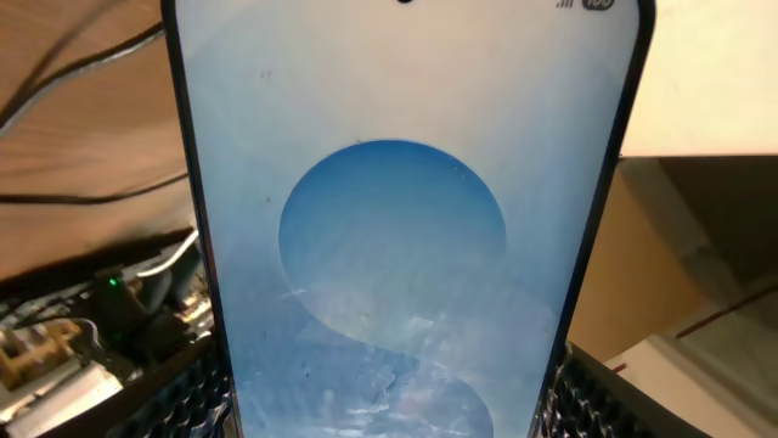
Aligning with the phone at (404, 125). Lateral correction? Vertical correction?
[A] 0.3 cm right / 5.7 cm down [B] 0.3 cm right / 5.7 cm up
Answer:
B
camera to the phone distance pls
[A] 26.9 cm [B] 6.9 cm [C] 13.6 cm [D] 53.4 cm
Answer:
B
